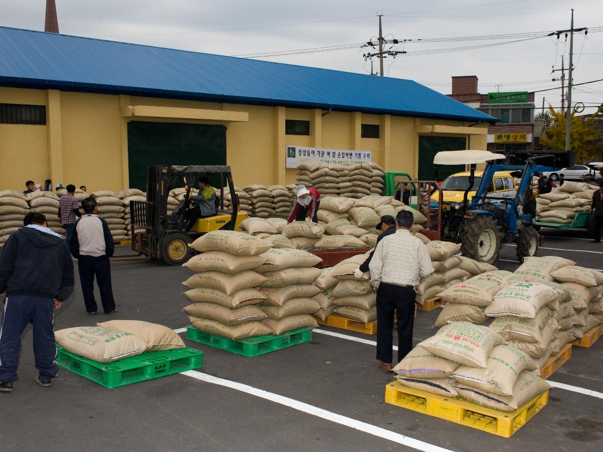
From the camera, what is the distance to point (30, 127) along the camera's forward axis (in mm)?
18362

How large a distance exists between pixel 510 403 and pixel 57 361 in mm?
4734

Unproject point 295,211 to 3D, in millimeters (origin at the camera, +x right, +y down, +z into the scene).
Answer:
(-141, -316, 13093)

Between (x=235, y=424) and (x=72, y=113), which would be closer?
(x=235, y=424)

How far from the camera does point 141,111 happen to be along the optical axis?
1960 centimetres

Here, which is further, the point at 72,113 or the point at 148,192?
the point at 72,113

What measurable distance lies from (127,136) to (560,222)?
14.5 meters

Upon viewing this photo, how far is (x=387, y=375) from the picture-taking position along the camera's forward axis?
6.49 m

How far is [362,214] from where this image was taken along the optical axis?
1297 cm

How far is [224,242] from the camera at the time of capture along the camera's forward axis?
7.40 meters

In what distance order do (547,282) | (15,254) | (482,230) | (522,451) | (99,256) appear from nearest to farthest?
1. (522,451)
2. (15,254)
3. (547,282)
4. (99,256)
5. (482,230)

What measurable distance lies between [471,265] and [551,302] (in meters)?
3.77

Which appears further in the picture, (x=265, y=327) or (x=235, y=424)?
(x=265, y=327)

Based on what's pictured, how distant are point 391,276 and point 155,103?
16.5 meters

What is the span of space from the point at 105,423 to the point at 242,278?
263 centimetres

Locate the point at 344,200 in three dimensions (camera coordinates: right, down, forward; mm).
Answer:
(996, -603, 13800)

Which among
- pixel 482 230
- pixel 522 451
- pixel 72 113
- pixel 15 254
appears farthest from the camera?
pixel 72 113

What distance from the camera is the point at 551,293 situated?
21.7 feet

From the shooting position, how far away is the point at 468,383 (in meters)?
5.23

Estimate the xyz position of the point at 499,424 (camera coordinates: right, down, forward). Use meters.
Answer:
(1.64, 1.65, 4.96)

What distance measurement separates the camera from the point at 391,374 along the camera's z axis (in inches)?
256

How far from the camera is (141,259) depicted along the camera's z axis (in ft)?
47.1

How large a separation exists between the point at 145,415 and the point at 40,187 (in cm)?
1521
